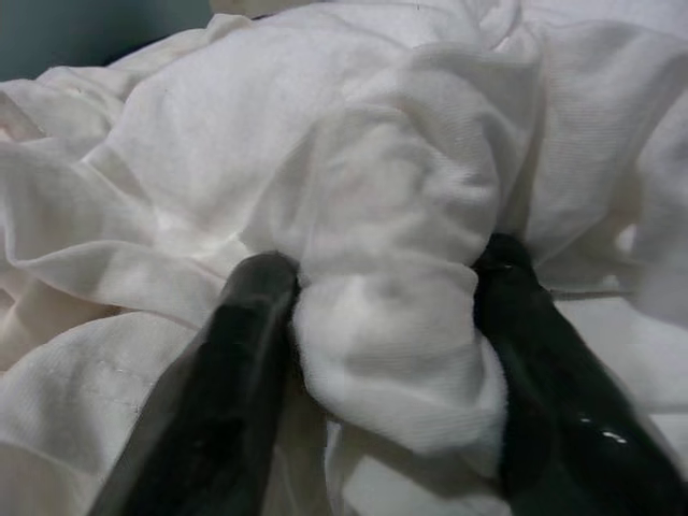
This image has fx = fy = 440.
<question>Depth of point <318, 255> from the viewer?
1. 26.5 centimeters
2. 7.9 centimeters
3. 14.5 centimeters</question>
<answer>2</answer>
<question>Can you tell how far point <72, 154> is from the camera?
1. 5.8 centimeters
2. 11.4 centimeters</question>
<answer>2</answer>
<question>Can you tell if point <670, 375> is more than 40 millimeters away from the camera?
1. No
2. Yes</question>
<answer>2</answer>
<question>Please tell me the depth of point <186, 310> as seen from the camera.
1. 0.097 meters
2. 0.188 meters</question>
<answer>1</answer>
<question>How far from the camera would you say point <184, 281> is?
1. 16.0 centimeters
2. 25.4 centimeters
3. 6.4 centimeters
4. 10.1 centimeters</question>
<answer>4</answer>
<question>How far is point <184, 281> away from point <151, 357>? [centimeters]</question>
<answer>1.9 centimeters</answer>
